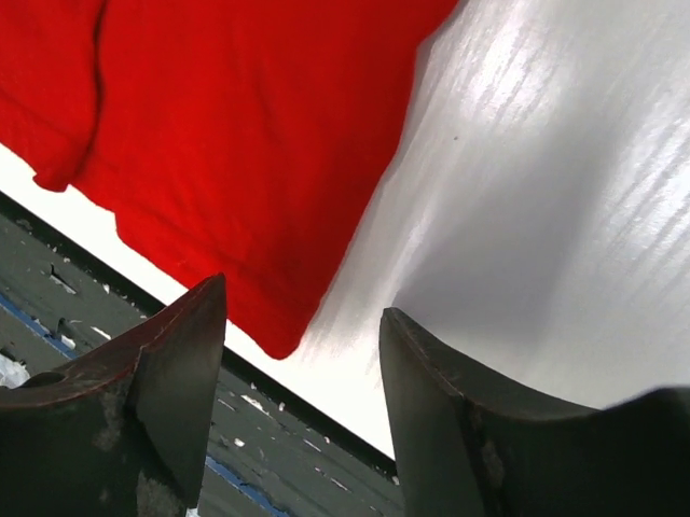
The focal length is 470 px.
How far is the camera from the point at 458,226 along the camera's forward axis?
134mm

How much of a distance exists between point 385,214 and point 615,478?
4.16 inches

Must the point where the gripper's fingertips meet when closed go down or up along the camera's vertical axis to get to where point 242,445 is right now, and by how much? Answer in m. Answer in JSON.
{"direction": "down", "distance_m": 0.068}

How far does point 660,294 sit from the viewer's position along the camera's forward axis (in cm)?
12.0

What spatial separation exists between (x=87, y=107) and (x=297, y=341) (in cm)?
11.9

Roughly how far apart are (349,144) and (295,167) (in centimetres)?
1.9

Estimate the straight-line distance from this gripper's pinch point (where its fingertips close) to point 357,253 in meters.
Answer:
0.03

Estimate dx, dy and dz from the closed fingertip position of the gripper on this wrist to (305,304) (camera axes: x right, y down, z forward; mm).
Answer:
(2, -1, 14)

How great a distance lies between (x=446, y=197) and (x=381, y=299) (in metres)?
0.04

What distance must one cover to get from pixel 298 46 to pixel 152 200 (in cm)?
8.3

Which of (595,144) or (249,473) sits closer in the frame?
(595,144)

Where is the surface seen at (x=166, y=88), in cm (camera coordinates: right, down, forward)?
(-6.1, -5.8, 15.3)

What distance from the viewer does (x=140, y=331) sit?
0.352 ft

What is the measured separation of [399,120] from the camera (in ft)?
0.42

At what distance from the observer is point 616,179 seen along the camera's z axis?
0.377 ft

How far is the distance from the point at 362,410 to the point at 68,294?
0.16 m

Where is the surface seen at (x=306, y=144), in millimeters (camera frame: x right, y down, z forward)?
(-12, -34, 141)

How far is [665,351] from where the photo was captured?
0.408 feet

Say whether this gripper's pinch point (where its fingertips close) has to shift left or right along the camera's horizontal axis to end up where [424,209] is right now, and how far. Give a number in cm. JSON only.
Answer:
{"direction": "right", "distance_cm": 3.8}

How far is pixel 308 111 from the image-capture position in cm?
13.6

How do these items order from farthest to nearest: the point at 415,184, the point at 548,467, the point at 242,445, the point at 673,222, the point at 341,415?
the point at 242,445, the point at 341,415, the point at 415,184, the point at 673,222, the point at 548,467

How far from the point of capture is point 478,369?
9.3 cm

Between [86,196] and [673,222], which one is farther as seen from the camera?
[86,196]

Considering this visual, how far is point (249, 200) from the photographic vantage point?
156 millimetres

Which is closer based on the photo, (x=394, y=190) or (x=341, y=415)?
(x=394, y=190)

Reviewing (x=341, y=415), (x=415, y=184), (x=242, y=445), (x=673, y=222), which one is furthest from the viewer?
(x=242, y=445)

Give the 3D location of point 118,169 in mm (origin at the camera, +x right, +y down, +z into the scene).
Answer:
(-89, -35, 175)
